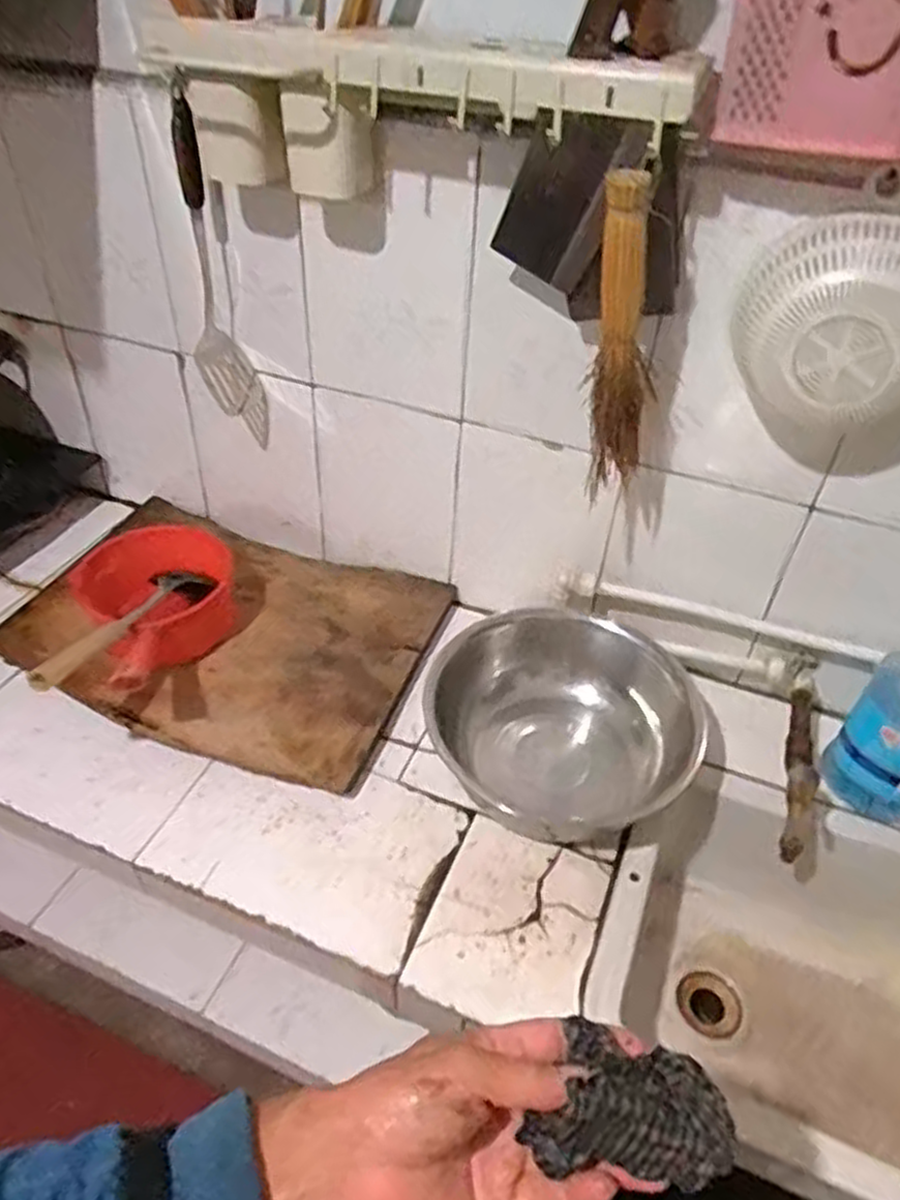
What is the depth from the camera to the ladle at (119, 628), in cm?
90.3
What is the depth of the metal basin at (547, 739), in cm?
90.6
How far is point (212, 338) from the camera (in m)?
0.906
